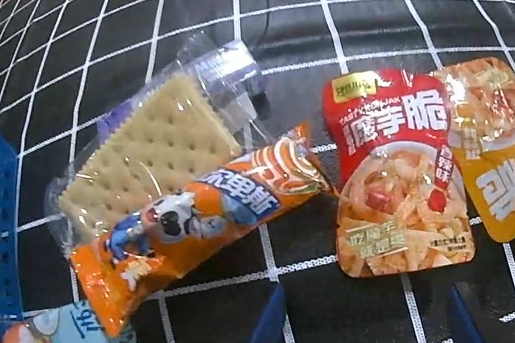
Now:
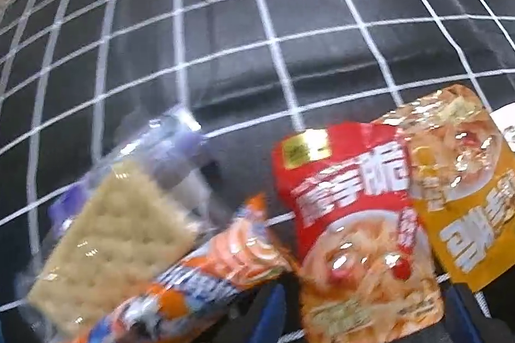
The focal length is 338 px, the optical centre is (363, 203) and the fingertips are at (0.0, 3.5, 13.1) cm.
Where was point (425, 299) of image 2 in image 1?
[457, 236]
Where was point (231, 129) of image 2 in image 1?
[281, 70]
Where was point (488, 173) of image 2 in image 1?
out of view
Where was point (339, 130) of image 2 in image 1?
[385, 73]
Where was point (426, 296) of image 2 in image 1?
[458, 234]
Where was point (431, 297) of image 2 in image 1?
[463, 236]
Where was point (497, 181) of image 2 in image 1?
out of view
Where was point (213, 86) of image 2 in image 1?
[265, 34]
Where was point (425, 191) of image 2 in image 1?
[463, 141]
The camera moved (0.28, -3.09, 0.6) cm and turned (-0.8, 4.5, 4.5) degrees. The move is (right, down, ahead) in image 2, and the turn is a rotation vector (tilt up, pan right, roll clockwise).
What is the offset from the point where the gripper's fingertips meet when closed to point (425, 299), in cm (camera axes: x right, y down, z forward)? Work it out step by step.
In image 1: (457, 236)
Lens distortion: small
Corrected for the turn = (457, 236) rotated by (0.8, -4.5, -4.5) degrees = (431, 224)
Parallax in y = 224 - 299 = -75 px
Pixels from centre = 224 - 203 = 21 px
Depth = (focal length * move down - pixels from centre * move ahead) / parallax = (338 * (-3.09) - 21 * 0.6) / (-75) = (-1044.42 - 12.6) / (-75) = -1057.02 / (-75) = 14.1 cm
Right of the camera = (x - centre x) * depth / focal length = (425 - 363) * 14.1 / 338 = 2.6 cm
Down from the camera = (y - centre y) * depth / focal length = (299 - 203) * 14.1 / 338 = 4.0 cm
Offset = (right, down, depth) - fingertips = (2.6, 4.0, 14.1) - (0.0, 3.5, 13.1) = (2.6, 0.5, 1.0) cm
Would closing now pinch that exact spot? maybe
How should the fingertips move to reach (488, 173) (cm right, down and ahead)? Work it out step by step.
In image 1: out of view, so can't triangulate
Depth ~ 15.7 cm
Right of the camera ~ 6.1 cm
Down from the camera ~ -1.5 cm
Offset = (right, down, depth) - fingertips = (6.1, -1.5, 15.7) - (0.0, 3.5, 13.1) = (6.1, -5.0, 2.6) cm
Would closing now pinch that exact spot? no
